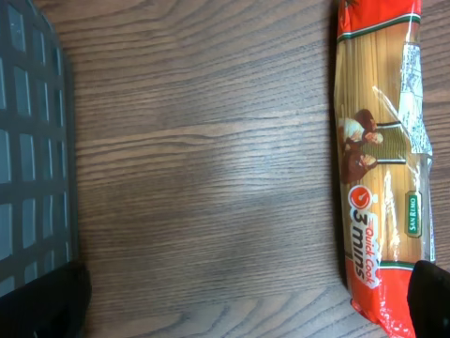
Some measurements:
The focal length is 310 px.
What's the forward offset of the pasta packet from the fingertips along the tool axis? about 13.7cm
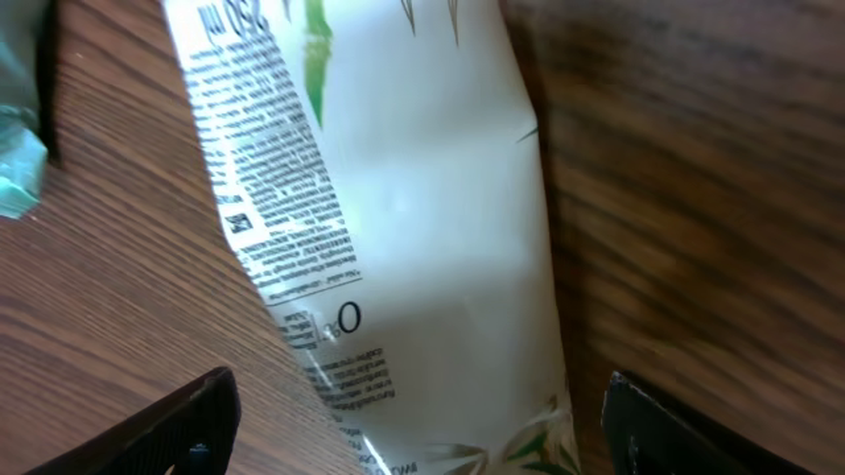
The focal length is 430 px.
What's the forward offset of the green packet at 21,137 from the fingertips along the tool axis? about 6.2cm
